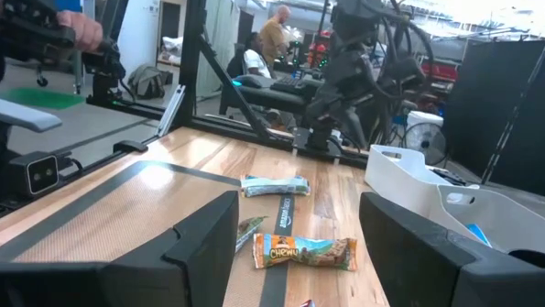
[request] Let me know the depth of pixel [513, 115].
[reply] ~3496 millimetres.
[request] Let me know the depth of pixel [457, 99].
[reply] ~4249 millimetres.
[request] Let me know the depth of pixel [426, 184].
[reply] ~503 millimetres.
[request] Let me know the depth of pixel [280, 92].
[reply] ~1258 millimetres.
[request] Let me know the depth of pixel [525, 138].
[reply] ~3484 millimetres.
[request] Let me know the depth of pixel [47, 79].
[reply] ~3918 millimetres.
